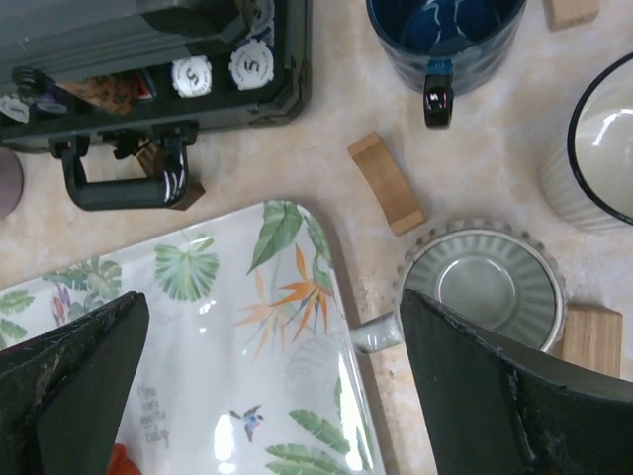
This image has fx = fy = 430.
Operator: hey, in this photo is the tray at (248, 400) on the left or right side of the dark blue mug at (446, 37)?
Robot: Left
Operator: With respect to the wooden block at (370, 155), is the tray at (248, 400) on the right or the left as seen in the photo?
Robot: Left
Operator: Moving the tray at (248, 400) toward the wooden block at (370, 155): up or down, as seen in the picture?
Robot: Up
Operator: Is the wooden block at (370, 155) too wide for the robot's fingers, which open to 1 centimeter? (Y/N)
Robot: Y
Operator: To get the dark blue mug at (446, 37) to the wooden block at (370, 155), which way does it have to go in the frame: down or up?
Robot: Down
